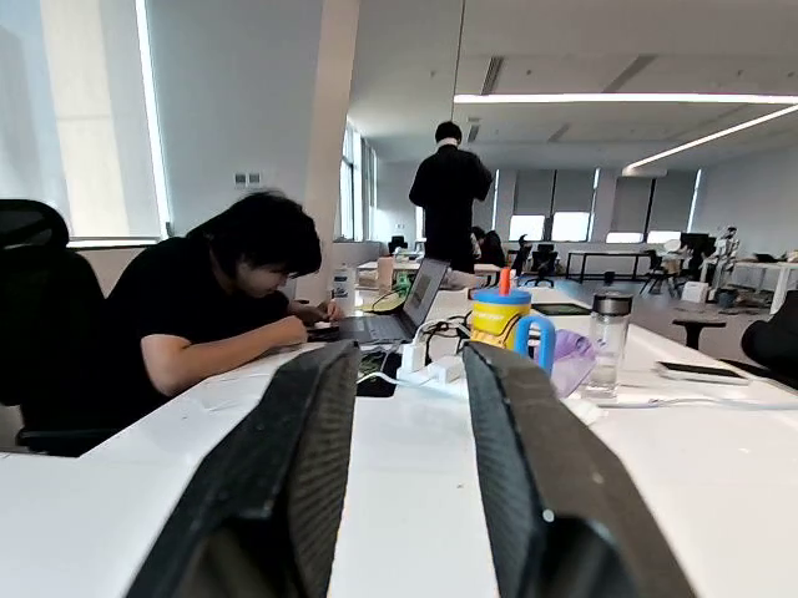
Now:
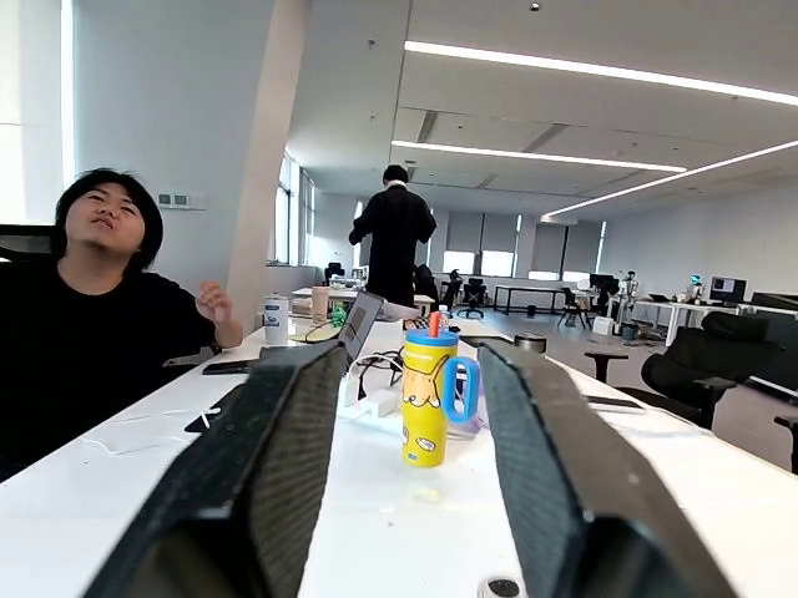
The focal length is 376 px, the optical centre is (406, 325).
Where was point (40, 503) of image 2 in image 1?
[146, 452]
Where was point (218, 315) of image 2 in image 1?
[291, 291]
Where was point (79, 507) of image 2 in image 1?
[179, 456]
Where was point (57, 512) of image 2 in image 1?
[161, 460]
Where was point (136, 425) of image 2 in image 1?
[225, 386]
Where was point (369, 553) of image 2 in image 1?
[438, 512]
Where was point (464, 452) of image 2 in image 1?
hidden
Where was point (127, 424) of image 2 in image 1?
[218, 384]
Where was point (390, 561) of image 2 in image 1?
[459, 521]
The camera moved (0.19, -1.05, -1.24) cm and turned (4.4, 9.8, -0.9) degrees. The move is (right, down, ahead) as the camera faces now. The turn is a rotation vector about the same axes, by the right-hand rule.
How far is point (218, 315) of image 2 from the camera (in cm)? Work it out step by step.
Match in image 1: (291, 291)
Lens distortion: small
Without the rotation = (291, 291) rotated by (-4.4, -9.8, 0.9) degrees = (217, 316)
Shift in x = 217 - 218 = -1 px, too small to triangulate
Estimated depth: about 104.8 cm
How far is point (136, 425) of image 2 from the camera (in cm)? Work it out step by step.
Match in image 1: (225, 386)
Lens distortion: small
Without the rotation = (225, 386) rotated by (-4.4, -9.8, 0.9) degrees = (132, 421)
Shift in x = 132 - 136 = -4 px, too small to triangulate
Estimated depth: about 65.9 cm
